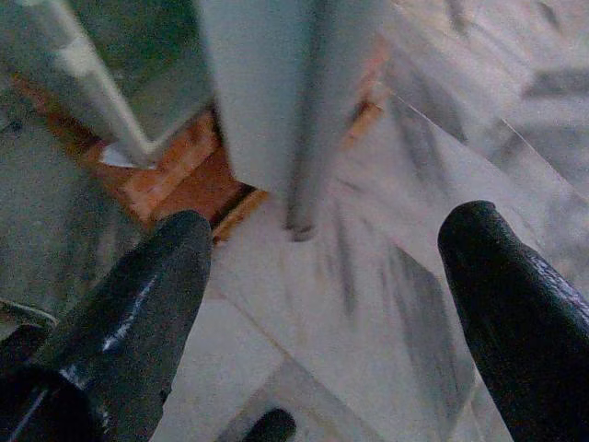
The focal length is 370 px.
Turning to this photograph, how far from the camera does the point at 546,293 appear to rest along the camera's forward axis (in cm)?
6.5

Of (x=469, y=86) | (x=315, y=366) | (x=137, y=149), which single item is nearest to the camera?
(x=137, y=149)

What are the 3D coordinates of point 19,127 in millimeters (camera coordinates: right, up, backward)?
(-649, 217, -880)

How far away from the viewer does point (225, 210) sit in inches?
29.81

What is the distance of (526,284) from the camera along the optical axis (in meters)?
0.069

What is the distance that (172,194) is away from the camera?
73.6 cm

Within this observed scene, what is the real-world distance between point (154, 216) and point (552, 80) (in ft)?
3.517

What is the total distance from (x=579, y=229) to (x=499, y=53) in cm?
50.8

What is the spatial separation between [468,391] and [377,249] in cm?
32.5

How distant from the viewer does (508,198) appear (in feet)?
2.891

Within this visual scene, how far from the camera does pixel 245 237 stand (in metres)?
0.795

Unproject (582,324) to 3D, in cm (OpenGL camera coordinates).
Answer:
(4.8, -1.8, -6.2)

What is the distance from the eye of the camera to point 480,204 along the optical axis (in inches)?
3.83

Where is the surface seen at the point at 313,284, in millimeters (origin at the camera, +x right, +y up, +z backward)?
(41, -135, -773)

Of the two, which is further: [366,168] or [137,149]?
[366,168]

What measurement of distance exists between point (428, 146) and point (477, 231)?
886 mm

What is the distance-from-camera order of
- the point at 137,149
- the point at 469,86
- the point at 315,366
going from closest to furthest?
the point at 137,149
the point at 315,366
the point at 469,86

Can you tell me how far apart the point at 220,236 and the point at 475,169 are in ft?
2.051

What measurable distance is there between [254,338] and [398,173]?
1.627ft

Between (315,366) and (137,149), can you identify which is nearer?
(137,149)

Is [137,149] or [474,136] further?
[474,136]

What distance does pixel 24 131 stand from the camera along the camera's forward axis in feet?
2.880

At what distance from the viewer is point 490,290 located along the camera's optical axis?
0.076 metres
